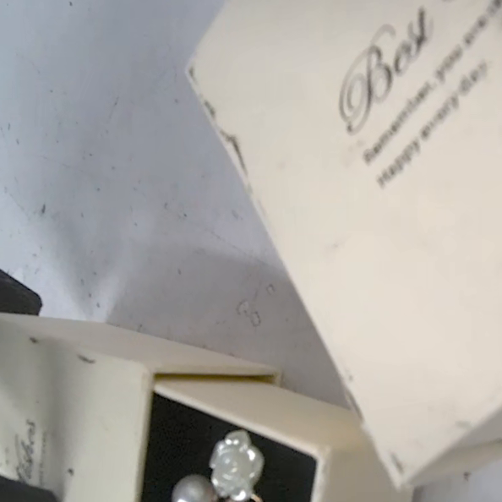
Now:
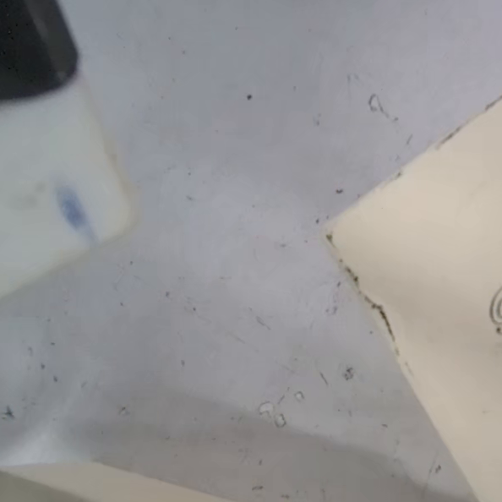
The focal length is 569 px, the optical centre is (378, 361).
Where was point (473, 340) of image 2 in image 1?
[323, 150]
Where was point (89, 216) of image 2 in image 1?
moved
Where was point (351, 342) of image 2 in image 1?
hidden
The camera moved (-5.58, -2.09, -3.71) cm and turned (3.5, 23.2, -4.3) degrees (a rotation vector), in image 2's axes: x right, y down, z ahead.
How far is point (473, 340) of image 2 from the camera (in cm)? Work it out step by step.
Same point in image 1: (323, 150)
Lens distortion: small, but non-square pixels can throw off triangulation
Estimated depth: about 11.0 cm
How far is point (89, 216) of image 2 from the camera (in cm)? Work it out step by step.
Same point in image 1: it moved, so can't triangulate
Estimated depth: about 7.1 cm
